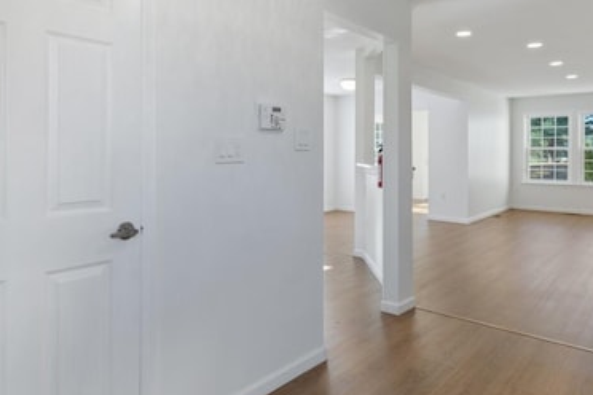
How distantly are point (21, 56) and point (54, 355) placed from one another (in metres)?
1.00

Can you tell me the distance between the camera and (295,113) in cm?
237

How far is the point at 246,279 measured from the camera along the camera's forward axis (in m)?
2.19

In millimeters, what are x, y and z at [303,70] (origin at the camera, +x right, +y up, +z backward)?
(46, 721, -2393)

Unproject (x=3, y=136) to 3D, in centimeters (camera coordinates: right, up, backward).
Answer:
(-91, 20, -138)

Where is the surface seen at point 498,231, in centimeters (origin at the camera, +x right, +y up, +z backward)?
(324, -53, -683)

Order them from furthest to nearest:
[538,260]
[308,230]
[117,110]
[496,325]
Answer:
[538,260]
[496,325]
[308,230]
[117,110]

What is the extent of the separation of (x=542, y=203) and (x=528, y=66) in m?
4.26

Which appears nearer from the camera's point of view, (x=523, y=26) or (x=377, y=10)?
(x=377, y=10)

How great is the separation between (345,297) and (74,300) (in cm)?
264

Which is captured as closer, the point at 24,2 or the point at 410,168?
the point at 24,2

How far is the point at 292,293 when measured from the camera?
2.46 meters

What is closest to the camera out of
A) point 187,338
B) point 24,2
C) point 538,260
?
point 24,2

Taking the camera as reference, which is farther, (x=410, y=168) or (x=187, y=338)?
(x=410, y=168)

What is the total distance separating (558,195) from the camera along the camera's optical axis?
8.75 metres

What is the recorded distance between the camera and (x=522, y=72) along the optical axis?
6.25 metres

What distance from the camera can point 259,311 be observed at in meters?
2.28

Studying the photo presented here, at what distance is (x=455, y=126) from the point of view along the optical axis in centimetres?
770

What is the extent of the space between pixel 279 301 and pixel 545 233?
19.2ft

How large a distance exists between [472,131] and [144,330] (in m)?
7.22

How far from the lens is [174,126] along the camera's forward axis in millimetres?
1820

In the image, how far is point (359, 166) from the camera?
5.25m

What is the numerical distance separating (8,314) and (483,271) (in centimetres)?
430
